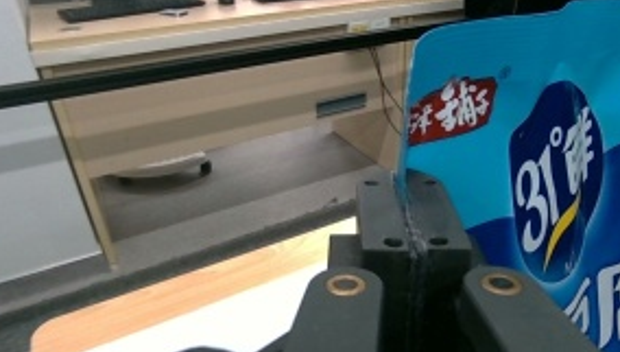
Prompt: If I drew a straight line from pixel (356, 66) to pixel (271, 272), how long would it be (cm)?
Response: Close to 120.1 cm.

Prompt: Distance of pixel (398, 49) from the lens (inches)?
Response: 67.6 in, roughly.

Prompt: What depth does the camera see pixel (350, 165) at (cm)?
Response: I'd estimate 209.2 cm.

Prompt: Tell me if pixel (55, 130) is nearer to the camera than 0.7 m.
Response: No.

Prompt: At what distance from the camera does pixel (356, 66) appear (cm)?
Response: Approximately 167.8 cm.

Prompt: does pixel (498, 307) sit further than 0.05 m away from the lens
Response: Yes.

